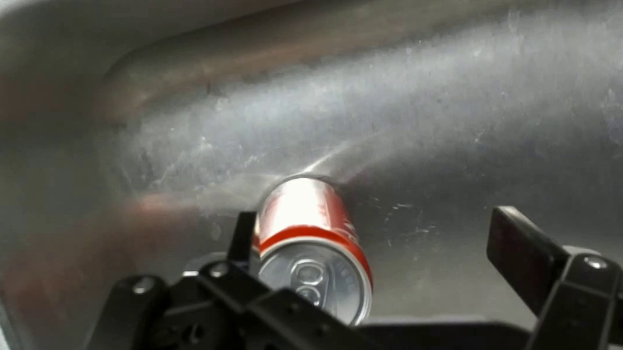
> Pick the farther one: point (233, 51) or point (0, 305). Reply in plain English.
It's point (233, 51).
> How far does point (59, 22) lie from the point of view of this shot? Reply in plain English.
Its depth is about 15.6 cm.
> What distance separates point (241, 115) from the camera? Reply in plain English.
Estimated at 27.0 cm.
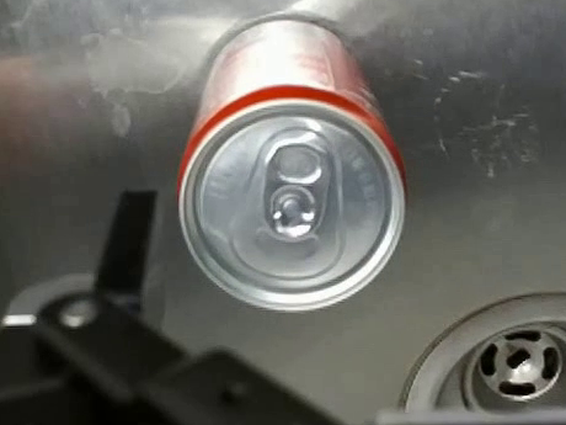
> Pick the farther one: point (316, 198) or point (6, 16). Reply in plain English.
It's point (6, 16).
> How far does point (19, 89) lie from the point of view of this shot? Reply in plain English.
Its depth is about 31.6 cm.
> What distance separates point (190, 206) from the camera? Reply in plain English.
Estimated at 22.2 cm.
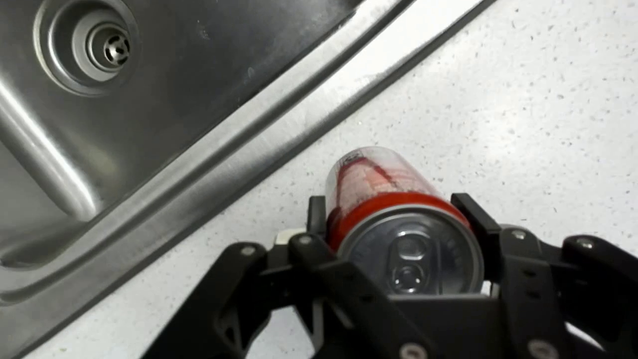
> Pick the farther one: point (531, 321) or point (408, 66). Reply in plain English.
It's point (408, 66).
> How far does point (341, 82) lie from the point of view of this shot? Reply in plain English.
Its depth is about 25.8 cm.
> What distance separates point (416, 259) from the camera? Reply in plain English.
Estimated at 13.4 cm.
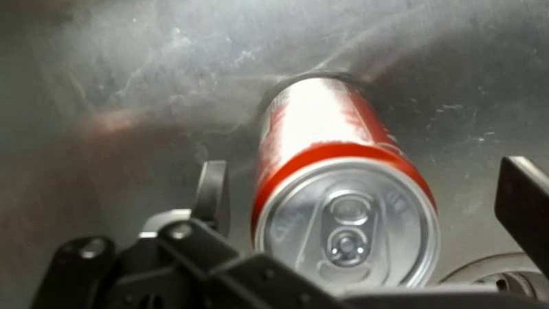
> Pick the farther one: point (467, 9) or point (2, 218). Reply in plain English.
It's point (467, 9).
> How far does point (102, 114) lie from the point of view of this shot? Reply in plain English.
Its depth is about 24.7 cm.
> What distance separates point (211, 199) from the camera? Reply in plain English.
Estimated at 13.2 cm.
